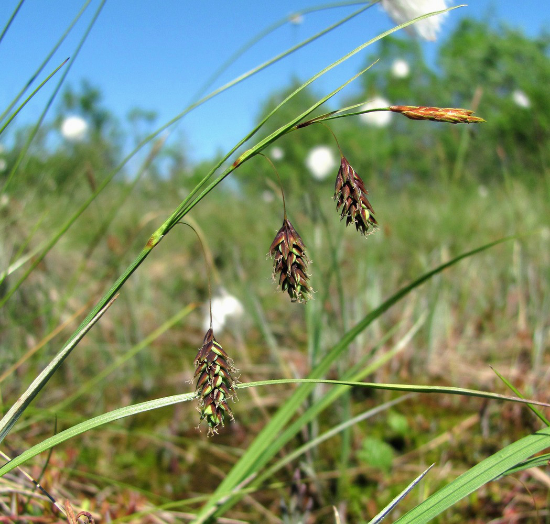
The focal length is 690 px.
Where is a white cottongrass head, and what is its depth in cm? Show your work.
Location: (222, 310)
Edges: (204, 330), (235, 296)
Size in the image = √((235 − 204)² + (330 − 296)²) = 46 px
True size ≈ 2.8 cm
Depth = focal length × true size / size in the image = 690 × 2.8 / 46 = 42.0 cm
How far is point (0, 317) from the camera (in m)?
0.380
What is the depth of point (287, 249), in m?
0.167
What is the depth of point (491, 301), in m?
0.495
